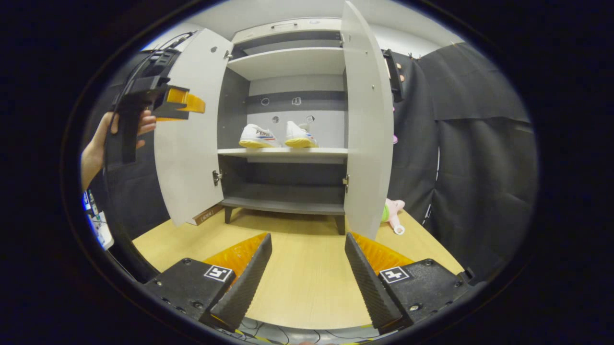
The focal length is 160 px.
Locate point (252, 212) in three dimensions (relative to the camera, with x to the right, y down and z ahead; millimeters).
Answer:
(-262, 189, 672)

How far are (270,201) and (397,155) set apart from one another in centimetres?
84.1

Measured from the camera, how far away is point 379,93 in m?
0.182

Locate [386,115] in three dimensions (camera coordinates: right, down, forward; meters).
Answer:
(0.111, -0.098, 0.181)

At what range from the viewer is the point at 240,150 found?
475 mm

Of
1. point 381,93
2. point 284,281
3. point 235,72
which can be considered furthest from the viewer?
point 235,72

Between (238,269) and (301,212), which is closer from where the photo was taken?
(238,269)

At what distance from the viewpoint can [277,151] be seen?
0.459m

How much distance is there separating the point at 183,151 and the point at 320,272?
537mm

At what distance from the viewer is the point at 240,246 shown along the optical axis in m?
0.113

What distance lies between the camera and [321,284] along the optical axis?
0.290 metres

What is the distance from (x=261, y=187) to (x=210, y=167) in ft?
0.909

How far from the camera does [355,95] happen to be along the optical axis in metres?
0.317

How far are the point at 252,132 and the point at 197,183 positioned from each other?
0.832 feet

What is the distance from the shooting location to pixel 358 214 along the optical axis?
320 mm

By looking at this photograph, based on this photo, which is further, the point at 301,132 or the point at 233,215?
the point at 233,215

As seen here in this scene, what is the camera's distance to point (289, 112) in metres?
0.680

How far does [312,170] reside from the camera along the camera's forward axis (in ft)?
2.437

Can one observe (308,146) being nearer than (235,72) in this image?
Yes

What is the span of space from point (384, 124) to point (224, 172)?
57.4 centimetres

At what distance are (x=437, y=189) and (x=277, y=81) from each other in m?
1.336

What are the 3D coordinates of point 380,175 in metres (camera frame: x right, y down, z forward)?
(0.107, -0.002, 0.213)

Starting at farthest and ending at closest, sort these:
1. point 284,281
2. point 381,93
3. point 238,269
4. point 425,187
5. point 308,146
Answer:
point 425,187 > point 308,146 > point 284,281 > point 381,93 > point 238,269
